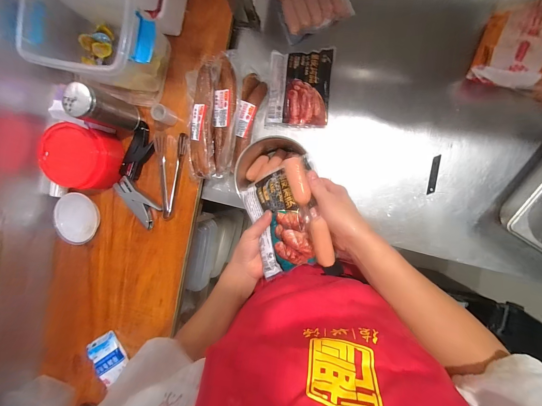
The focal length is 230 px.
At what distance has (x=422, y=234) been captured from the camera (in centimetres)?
54.8

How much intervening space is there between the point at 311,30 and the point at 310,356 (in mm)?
662

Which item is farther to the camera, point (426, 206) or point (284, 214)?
point (426, 206)

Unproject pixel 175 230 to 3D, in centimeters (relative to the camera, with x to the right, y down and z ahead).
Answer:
(-26.5, 7.6, 64.1)

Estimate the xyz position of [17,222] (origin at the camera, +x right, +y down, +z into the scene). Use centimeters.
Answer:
(-63.9, 5.0, 58.2)

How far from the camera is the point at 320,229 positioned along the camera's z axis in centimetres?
34.2

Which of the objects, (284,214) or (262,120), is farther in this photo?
(262,120)

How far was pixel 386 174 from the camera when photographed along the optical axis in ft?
1.83

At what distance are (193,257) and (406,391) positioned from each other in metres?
0.75

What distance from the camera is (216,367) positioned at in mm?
201

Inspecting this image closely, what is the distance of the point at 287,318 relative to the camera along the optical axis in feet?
0.90

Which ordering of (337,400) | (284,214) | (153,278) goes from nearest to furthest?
(337,400), (284,214), (153,278)

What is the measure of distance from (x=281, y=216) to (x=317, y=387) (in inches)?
9.64

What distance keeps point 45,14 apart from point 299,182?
68.8 cm

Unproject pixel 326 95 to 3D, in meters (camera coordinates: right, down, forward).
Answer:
(0.134, -0.259, 0.555)

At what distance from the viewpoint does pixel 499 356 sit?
251mm

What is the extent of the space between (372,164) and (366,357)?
1.489ft

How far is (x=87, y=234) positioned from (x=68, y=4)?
56.5 cm

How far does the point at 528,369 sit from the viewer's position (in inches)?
8.78

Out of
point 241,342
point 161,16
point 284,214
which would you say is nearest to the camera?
point 241,342

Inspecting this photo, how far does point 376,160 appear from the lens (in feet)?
1.85

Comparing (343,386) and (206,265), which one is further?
(206,265)

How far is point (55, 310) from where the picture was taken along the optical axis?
69.9 centimetres
